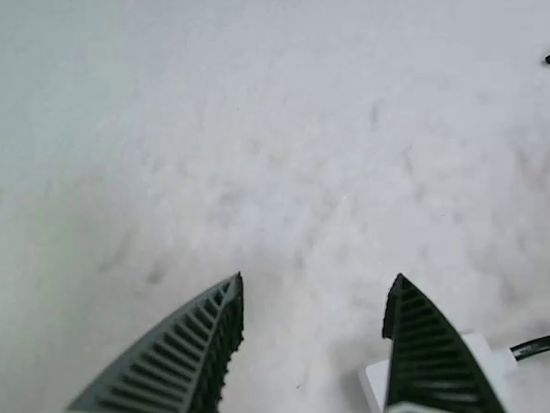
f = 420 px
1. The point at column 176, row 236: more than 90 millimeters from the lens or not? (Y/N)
Y
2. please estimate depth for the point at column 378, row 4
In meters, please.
0.222 meters
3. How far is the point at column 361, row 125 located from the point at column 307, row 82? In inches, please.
1.4 inches
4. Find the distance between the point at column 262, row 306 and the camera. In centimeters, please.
17.3 centimeters
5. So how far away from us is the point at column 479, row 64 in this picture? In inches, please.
8.0 inches
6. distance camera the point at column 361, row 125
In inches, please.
7.8 inches
